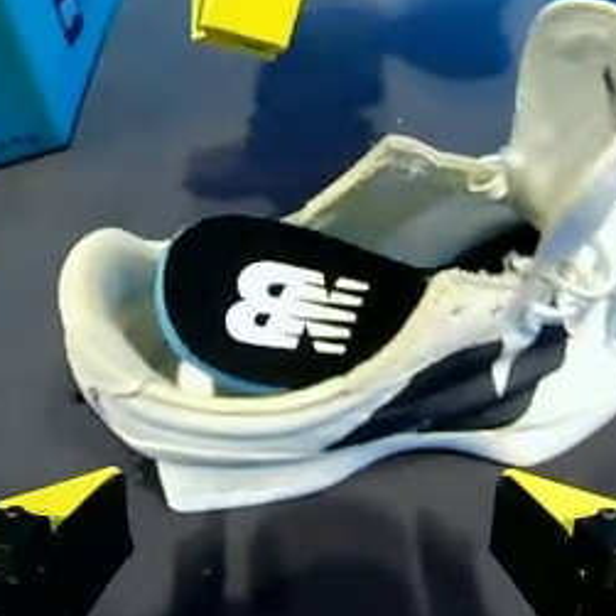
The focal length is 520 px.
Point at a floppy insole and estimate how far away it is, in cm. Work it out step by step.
Location: (266, 305)
Endpoints: (260, 387), (306, 230)
Size in pixels = √((306 - 260)² + (387 - 230)²) = 164 px
Real size ≈ 5.3 cm
Distance from the camera = focal length × real size / size in pixels = 520 × 5.3 / 164 = 16.8 cm
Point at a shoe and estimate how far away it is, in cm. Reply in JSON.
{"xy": [506, 361], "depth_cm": 17.2}
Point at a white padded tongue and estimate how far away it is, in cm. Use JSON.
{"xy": [582, 123], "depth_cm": 13.8}
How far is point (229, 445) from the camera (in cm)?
16.4
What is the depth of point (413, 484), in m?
0.210
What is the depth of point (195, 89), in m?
0.382
